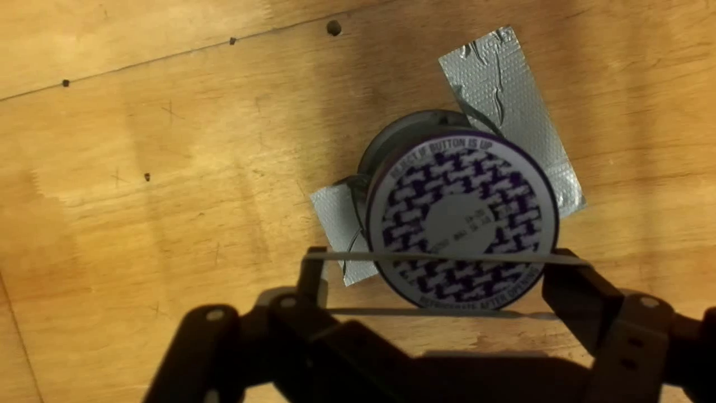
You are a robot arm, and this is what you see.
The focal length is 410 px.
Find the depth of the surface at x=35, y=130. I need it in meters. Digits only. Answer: 0.303
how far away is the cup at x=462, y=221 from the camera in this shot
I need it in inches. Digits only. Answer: 5.6
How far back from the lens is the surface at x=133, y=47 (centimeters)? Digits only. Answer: 28.6
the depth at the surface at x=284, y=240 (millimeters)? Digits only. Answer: 293
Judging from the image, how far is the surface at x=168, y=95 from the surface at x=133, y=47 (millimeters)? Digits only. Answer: 41
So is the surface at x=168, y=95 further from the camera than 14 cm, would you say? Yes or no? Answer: Yes
